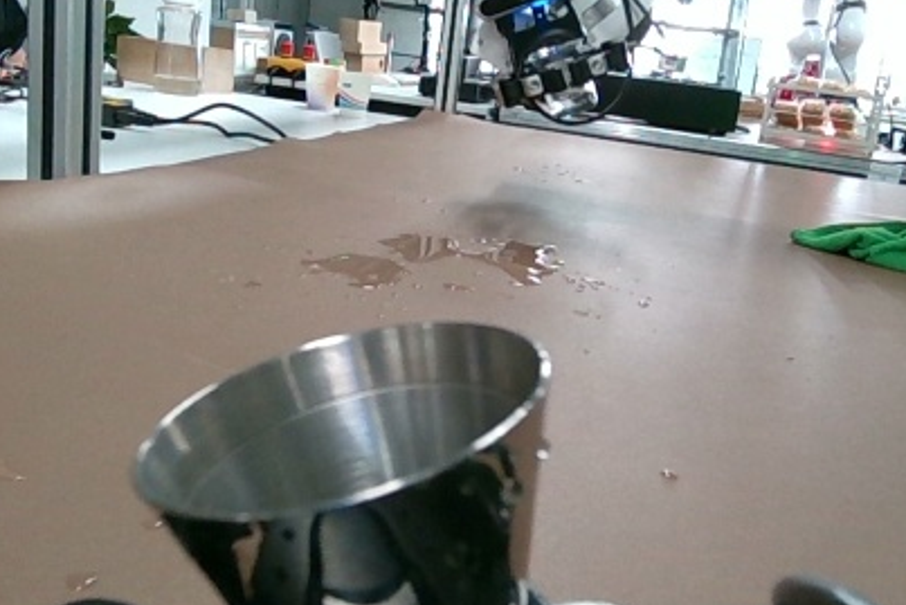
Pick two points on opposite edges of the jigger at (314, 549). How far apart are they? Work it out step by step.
Actual span ≈ 3.9 cm
Edge pixels: (179, 539), (524, 567)
Apparent span = √((524 − 179)² + (567 − 539)²) = 346 px
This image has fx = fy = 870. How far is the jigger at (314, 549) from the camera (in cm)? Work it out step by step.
Distance from the camera = focal length × actual span / apparent span = 870 × 3.9 / 346 = 9.8 cm
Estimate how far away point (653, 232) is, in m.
0.860
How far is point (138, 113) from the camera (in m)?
1.201
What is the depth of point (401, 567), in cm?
9.0
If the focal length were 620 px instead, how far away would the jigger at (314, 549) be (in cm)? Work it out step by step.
Distance from the camera = focal length × actual span / apparent span = 620 × 3.9 / 346 = 7.0 cm
